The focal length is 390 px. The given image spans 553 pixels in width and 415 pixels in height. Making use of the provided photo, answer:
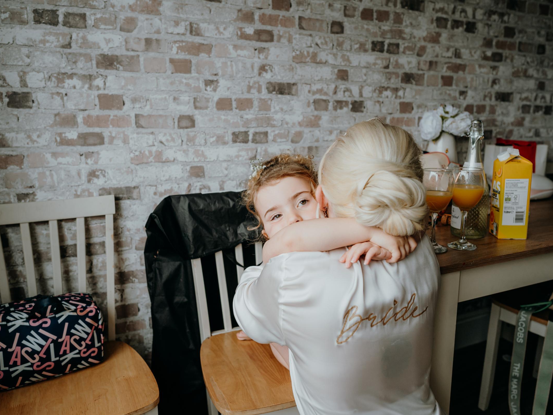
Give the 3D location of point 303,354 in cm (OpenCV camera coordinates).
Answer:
(6, 33, 87)

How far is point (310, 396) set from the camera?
925mm

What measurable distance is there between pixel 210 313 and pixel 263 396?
2.14 ft

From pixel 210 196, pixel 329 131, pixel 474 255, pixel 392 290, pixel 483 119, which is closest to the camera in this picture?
pixel 392 290

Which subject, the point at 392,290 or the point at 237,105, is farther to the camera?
the point at 237,105

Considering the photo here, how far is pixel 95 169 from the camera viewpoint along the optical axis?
5.25ft

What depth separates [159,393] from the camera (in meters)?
1.28

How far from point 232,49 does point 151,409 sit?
4.67 ft

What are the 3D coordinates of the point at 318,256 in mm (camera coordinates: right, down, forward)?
(91, 106, 852)

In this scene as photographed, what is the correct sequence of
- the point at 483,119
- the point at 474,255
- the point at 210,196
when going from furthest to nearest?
the point at 483,119, the point at 210,196, the point at 474,255

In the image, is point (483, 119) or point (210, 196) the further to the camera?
point (483, 119)

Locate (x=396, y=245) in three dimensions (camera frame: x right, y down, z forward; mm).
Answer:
(268, 84, 875)

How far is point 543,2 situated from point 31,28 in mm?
2799

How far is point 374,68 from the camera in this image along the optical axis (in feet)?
6.71

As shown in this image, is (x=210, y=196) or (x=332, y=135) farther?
(x=332, y=135)

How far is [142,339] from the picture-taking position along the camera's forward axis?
1823 millimetres

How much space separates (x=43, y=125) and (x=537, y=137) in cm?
284

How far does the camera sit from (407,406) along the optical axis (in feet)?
3.14

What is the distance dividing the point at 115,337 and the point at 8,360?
0.46 metres

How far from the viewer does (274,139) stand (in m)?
1.87

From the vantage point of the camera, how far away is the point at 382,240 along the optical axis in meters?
0.88

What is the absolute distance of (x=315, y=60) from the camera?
1.90 meters

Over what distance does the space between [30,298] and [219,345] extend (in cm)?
72
